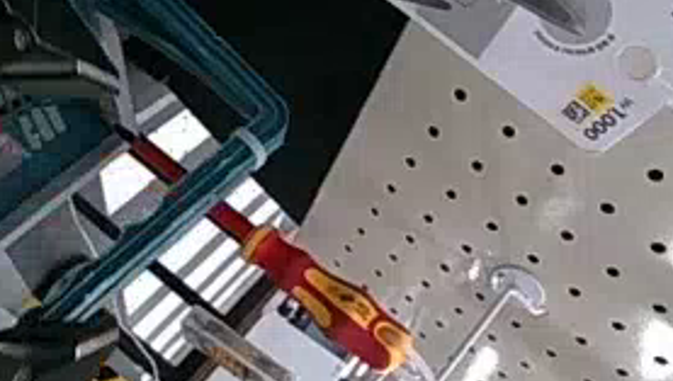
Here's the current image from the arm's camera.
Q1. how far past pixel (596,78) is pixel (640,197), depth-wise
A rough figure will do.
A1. 3 in.

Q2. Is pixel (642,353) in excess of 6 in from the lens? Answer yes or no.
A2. Yes.

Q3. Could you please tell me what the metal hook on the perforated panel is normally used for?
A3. Hanging items for display or storage.

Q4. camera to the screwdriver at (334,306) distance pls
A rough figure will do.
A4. 10 in.

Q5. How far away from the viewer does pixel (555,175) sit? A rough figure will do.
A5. 10 in.

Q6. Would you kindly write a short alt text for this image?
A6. A hand tool with a red and yellow handle beside a perforated display panel and a teal frame.

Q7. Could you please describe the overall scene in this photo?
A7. A red and yellow screwdriver lies diagonally across the view, passing behind a teal bar-like frame on the left. To the right is a pale pegboard panel with rows of dark holes and a metal hook. A white card with a small yellow label hangs in the top right corner.

